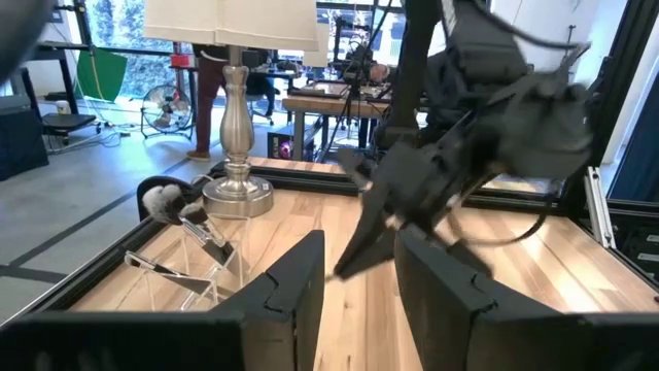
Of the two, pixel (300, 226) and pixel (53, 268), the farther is pixel (53, 268).
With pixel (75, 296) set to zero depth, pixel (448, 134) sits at -12.1 cm.
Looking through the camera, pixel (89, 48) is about 363.6 cm away.
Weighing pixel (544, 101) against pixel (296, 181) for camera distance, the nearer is pixel (544, 101).
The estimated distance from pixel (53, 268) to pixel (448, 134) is 217.8 cm.
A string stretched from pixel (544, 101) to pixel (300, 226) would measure 42.1 cm.
